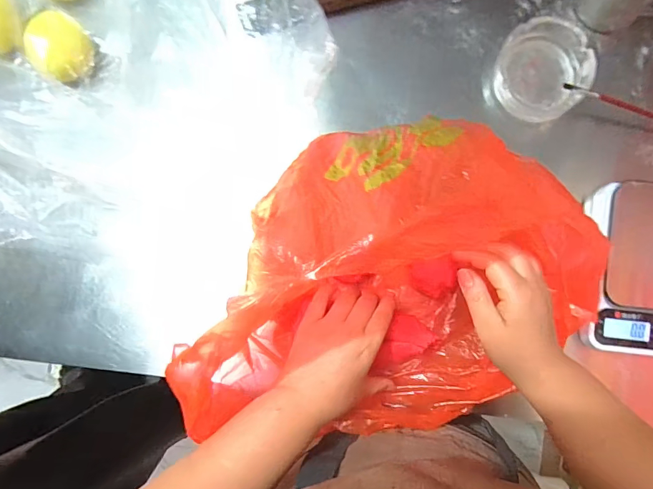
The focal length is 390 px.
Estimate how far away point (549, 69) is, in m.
0.42
